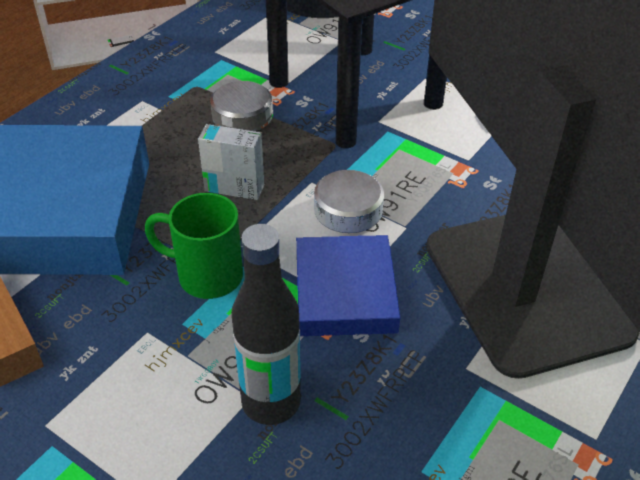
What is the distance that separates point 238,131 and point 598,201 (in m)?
0.439

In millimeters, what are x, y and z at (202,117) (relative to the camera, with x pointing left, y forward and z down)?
(165, 1143, -172)

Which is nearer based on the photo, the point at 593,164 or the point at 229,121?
the point at 593,164

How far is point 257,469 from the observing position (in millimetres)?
763

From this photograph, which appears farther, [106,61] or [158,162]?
[106,61]

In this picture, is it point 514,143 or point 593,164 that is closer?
point 593,164

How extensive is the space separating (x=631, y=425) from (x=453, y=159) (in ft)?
1.395

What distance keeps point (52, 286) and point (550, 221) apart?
548 millimetres

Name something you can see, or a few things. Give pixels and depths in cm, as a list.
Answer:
- box (232, 161): 98.6 cm
- monitor (552, 178): 75.9 cm

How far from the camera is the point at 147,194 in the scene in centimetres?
102.9

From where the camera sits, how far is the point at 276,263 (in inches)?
26.17

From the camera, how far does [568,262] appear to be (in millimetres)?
939

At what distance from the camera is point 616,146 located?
69.3 cm

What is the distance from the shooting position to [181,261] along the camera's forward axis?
879 mm

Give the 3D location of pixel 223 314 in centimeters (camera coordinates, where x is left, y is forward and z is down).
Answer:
(10.6, 89.4, 8.2)

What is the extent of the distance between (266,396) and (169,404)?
114mm

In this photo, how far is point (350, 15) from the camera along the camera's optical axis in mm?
947

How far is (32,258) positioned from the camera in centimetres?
91.3
